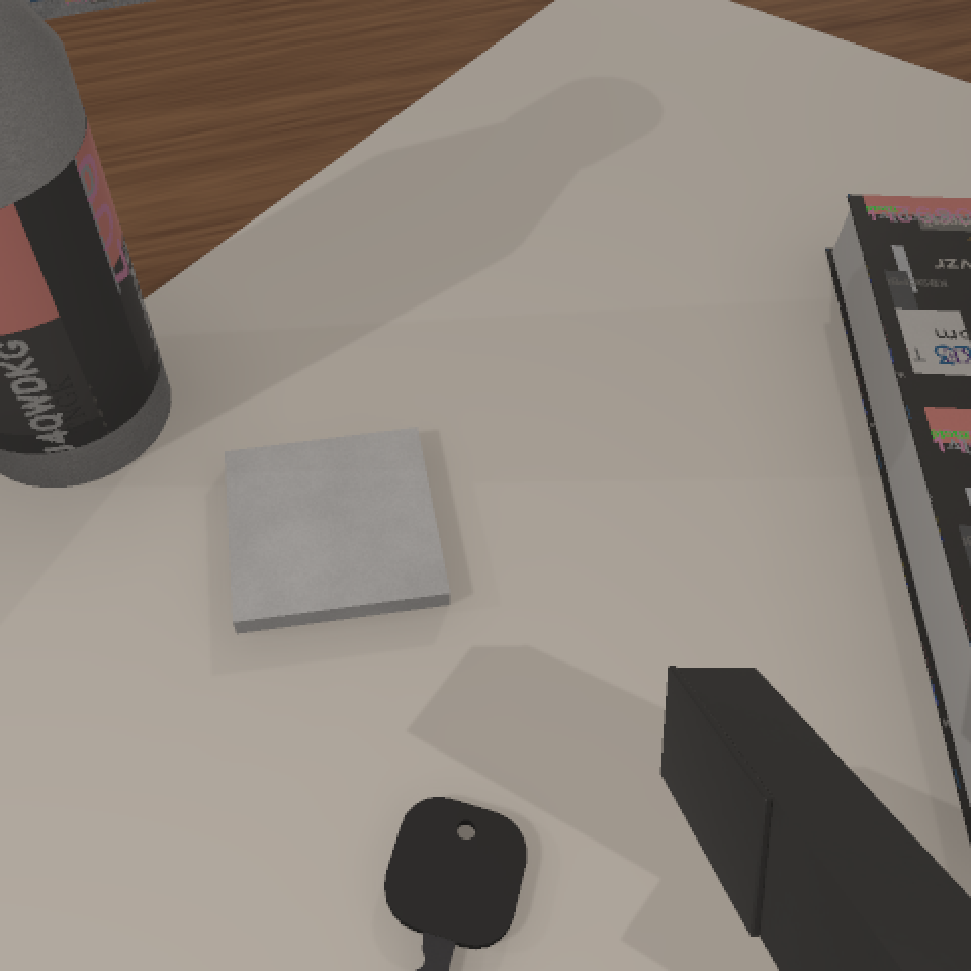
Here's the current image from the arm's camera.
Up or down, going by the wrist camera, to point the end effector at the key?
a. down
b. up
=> a
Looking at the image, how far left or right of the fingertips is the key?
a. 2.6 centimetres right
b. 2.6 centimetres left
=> a
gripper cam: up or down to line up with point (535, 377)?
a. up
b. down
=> a
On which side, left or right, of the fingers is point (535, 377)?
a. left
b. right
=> b
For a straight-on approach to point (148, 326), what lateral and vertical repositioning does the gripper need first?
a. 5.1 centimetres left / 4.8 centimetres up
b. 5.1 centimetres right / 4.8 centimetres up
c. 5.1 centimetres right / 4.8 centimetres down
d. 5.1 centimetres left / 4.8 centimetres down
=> a
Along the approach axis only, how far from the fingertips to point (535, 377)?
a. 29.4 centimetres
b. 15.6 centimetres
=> b
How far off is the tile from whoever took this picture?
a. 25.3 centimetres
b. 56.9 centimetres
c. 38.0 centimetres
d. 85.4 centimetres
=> a
